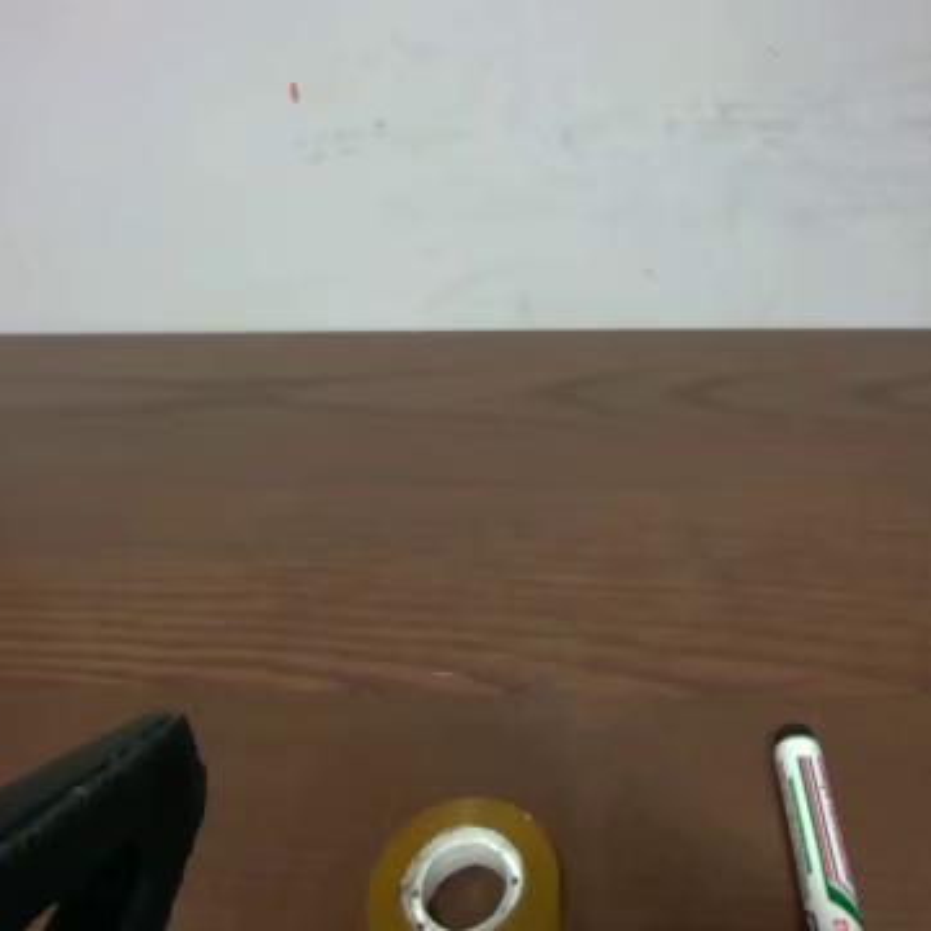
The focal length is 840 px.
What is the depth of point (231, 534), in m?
0.41
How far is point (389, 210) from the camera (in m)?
0.56
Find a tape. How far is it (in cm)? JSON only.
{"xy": [469, 831], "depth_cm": 25.2}
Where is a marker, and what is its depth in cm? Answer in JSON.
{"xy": [797, 753], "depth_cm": 27.6}
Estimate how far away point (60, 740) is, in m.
0.31
